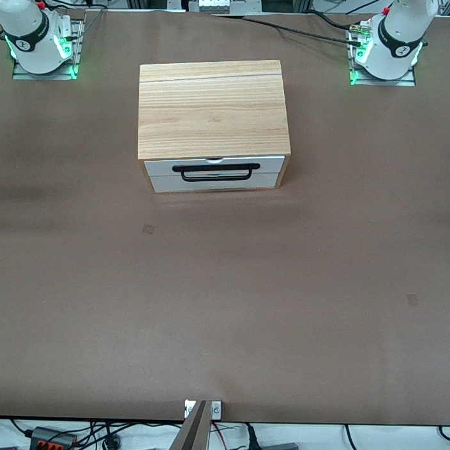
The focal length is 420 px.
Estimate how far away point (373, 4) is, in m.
2.203
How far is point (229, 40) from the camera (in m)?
1.303
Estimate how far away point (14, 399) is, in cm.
96.9
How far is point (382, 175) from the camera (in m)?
1.160
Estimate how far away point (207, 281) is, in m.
1.066
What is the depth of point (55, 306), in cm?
104.3
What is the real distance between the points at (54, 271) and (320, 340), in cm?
69.1
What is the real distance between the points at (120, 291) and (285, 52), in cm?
87.2
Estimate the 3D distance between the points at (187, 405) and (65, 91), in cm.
94.7
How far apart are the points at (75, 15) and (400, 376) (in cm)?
141.0
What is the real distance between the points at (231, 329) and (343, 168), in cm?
54.3
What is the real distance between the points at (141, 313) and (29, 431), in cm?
35.7
